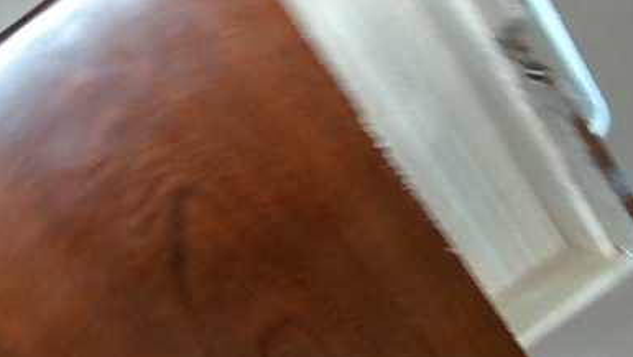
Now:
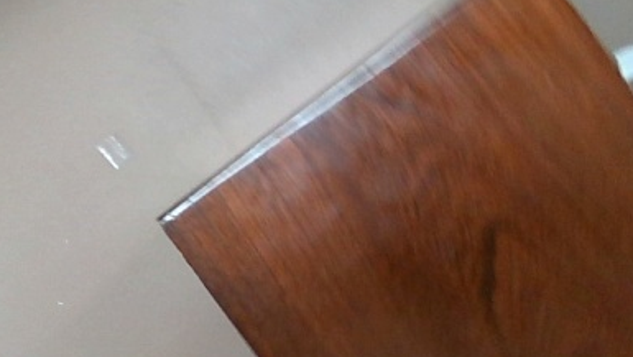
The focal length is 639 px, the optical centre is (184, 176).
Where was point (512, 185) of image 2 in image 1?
[197, 146]
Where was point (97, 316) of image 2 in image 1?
out of view
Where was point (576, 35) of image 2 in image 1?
out of view
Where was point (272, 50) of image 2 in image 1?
out of view
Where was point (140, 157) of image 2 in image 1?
out of view
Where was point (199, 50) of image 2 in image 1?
out of view
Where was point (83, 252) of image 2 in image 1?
out of view
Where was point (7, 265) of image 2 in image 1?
out of view
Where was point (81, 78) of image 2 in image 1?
out of view
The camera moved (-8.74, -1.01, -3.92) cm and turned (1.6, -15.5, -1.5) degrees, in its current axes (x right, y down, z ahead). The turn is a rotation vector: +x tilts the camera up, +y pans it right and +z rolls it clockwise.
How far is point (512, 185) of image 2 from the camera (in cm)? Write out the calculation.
Same point in image 1: (197, 146)
Lens distortion: small
Without the rotation = (197, 146) rotated by (-1.6, 15.5, 1.5) degrees = (376, 166)
Shift in x = 376 − 512 = -136 px
Pixels from centre = 376 − 184 = 192 px
Depth = (focal length × move right − pixels from centre × move ahead) ÷ shift = (639 × (-8.74) − 192 × (-3.92)) ÷ (-136) = (-5584.86 − (-752.64)) ÷ (-136) = -4832.22 ÷ (-136) = 35.5 cm
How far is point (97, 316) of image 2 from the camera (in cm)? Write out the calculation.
Same point in image 1: out of view, so can't triangulate
Depth by eye ≈ 63.2 cm
